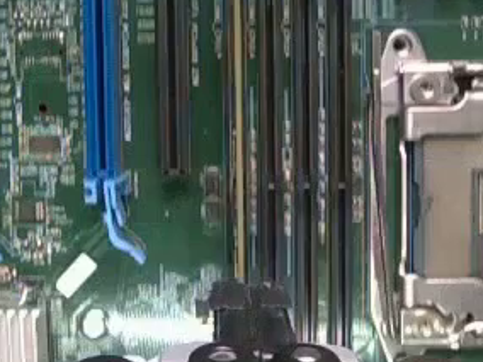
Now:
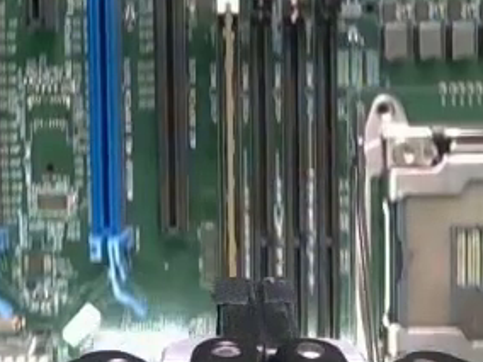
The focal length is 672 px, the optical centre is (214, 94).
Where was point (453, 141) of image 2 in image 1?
[475, 78]
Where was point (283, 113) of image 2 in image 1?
[292, 48]
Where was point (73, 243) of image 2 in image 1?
[67, 188]
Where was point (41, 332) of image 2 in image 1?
[33, 283]
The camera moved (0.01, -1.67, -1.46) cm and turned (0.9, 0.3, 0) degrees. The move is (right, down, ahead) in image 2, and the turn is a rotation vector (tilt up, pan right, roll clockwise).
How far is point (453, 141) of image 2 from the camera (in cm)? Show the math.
Match in image 1: (475, 78)
Lens distortion: small
Corrected for the turn = (475, 78) rotated by (-0.9, -0.3, 0) degrees = (471, 89)
Shift in y = 89 - 141 = -52 px
Pixels from centre = 89 - 94 = -5 px
Depth = (focal length × move down - pixels from centre × move ahead) / shift = (672 × (-1.67) - (-5) × (-1.46)) / (-52) = (-1122.24 - 7.3) / (-52) = -1129.54 / (-52) = 21.7 cm
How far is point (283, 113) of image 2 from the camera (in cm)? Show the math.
Match in image 1: (292, 48)
Lens distortion: small
Corrected for the turn = (292, 48) rotated by (-0.9, -0.3, 0) degrees = (288, 59)
Shift in y = 59 - 113 = -54 px
Pixels from centre = 59 - 94 = -35 px
Depth = (focal length × move down - pixels from centre × move ahead) / shift = (672 × (-1.67) - (-35) × (-1.46)) / (-54) = (-1122.24 - 51.1) / (-54) = -1173.34 / (-54) = 21.7 cm
